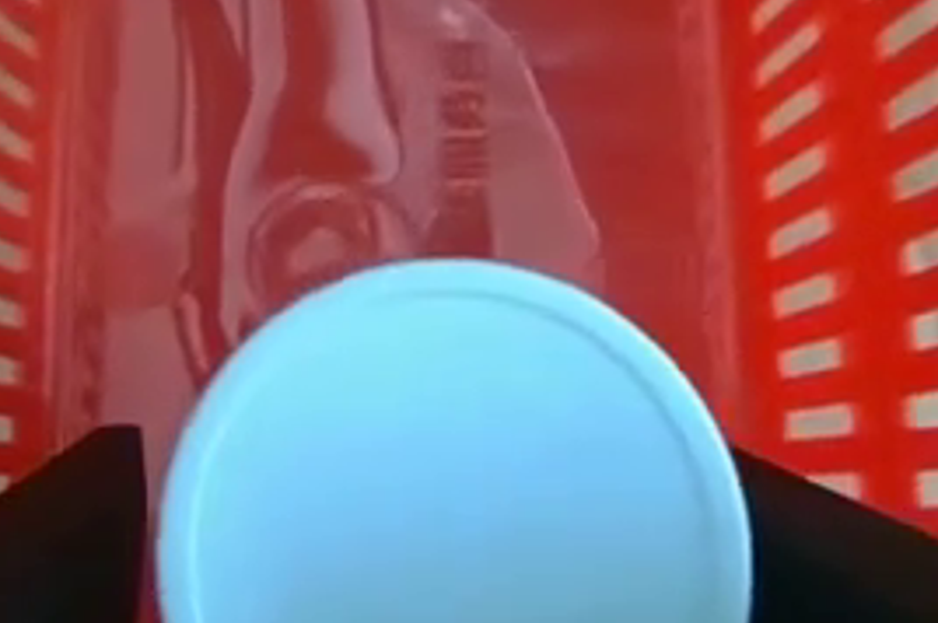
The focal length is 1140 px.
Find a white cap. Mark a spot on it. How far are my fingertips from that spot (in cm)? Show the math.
Where the fingertips would meet: at (417, 469), depth ≈ 10.9 cm
White cap: at (453, 558), depth ≈ 7.0 cm
Forward = object depth − fingertip depth = 7.0 − 10.9 = -3.9 cm
Right of the fingertips ≈ -0.2 cm
Down from the fingertips ≈ -0.1 cm
Total distance = √(forward² + right² + down²) = √((-3.9)² + (-0.2)² + (-0.1)²) = 3.9 cm
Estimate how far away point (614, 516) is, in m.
0.072
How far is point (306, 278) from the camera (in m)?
0.143
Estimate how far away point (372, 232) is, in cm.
14.3
